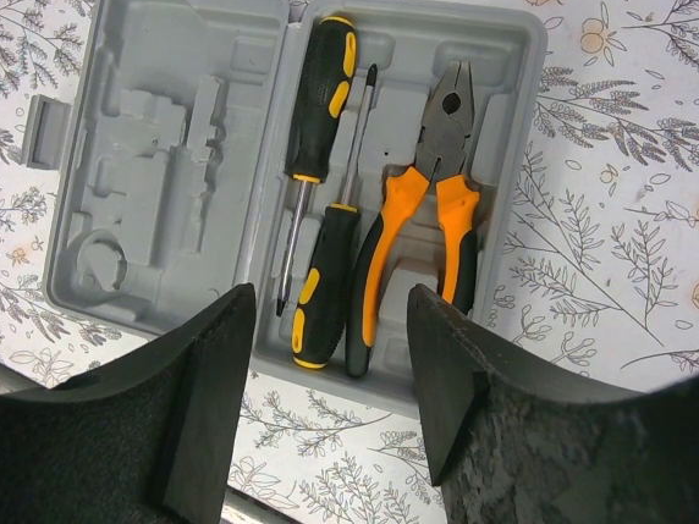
What's the distance from the claw tips to the pliers?
11.4 cm
does the case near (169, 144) fall within 7.4 cm of gripper tips
nope
Tell me whether the jaws would still fall short of the black-and-orange screwdriver near (331, 53) once pushed 7 cm along their axis.
yep
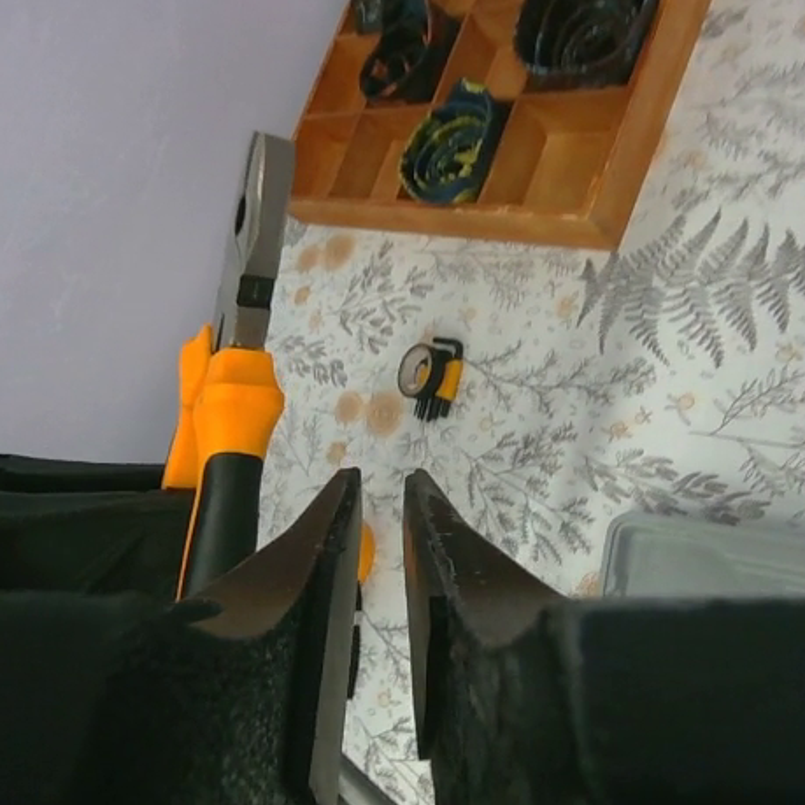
What's the distance from the claw tips to the pliers near (232, 400)?
4.9 cm
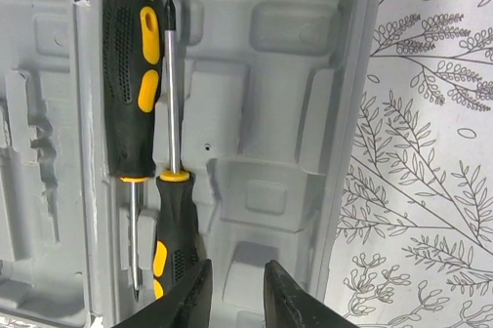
What's the distance from the claw tips to the screwdriver near (178, 222)?
5.2 cm
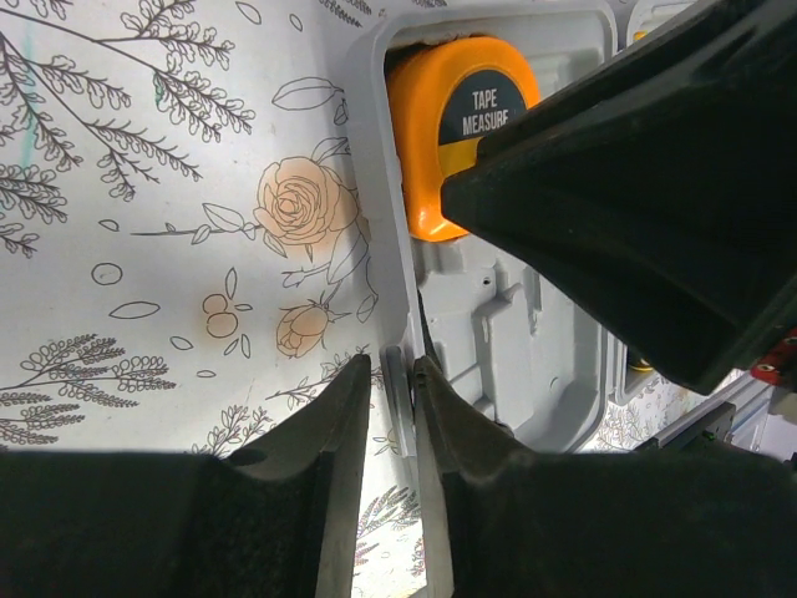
What's the distance from the claw tips to the tape measure near (457, 90)?
8.3 cm
